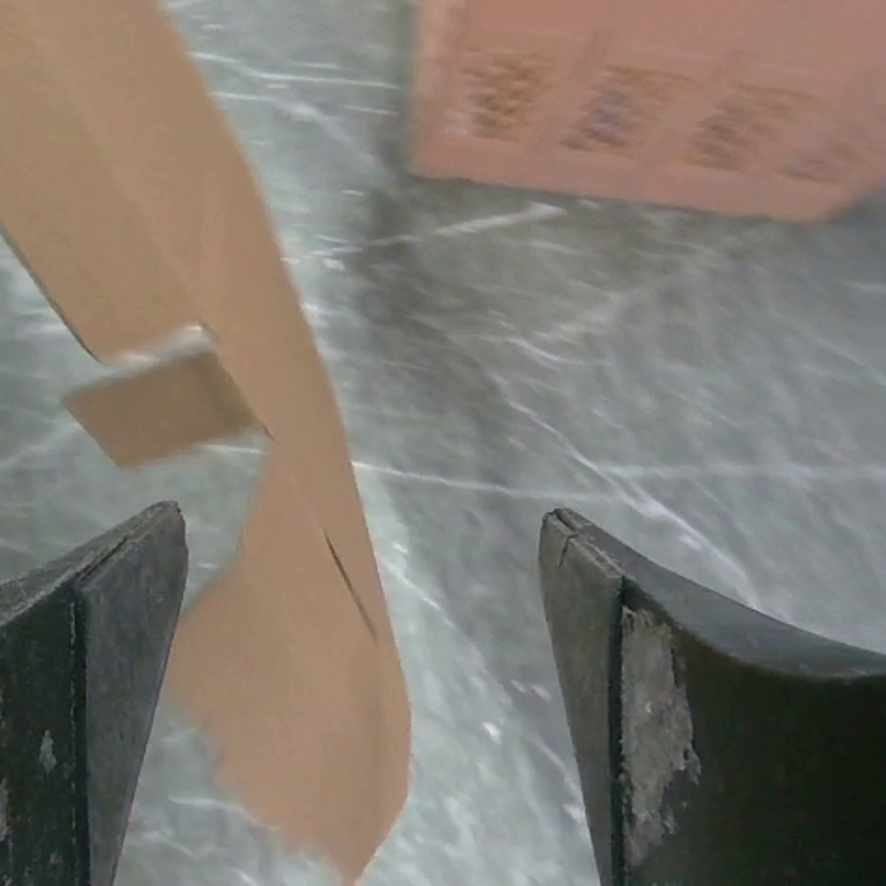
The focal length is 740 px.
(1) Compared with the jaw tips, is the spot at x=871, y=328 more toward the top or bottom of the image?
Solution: Top
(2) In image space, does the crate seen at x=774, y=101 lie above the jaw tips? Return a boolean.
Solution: True
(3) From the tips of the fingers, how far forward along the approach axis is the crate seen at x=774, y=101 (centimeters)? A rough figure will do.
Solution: About 35 cm
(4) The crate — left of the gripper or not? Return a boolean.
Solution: False
